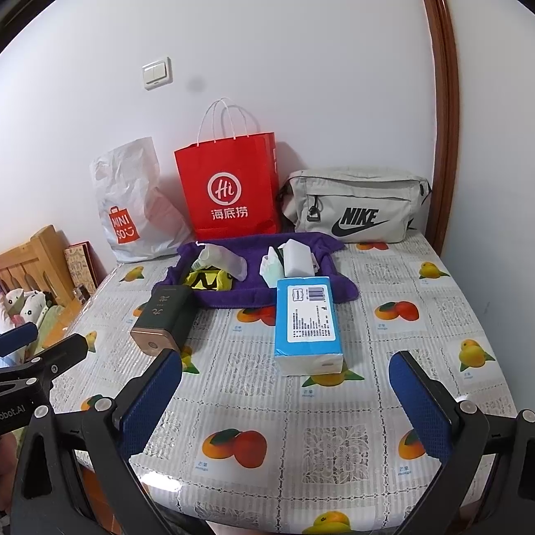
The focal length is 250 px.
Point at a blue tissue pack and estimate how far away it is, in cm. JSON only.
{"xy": [306, 337], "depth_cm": 33.2}
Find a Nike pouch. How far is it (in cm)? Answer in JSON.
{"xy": [354, 205], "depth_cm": 56.8}
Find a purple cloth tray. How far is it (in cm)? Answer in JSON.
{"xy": [252, 292], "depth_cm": 44.8}
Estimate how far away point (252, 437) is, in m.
0.276
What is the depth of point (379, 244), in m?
0.615
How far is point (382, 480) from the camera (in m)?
0.212
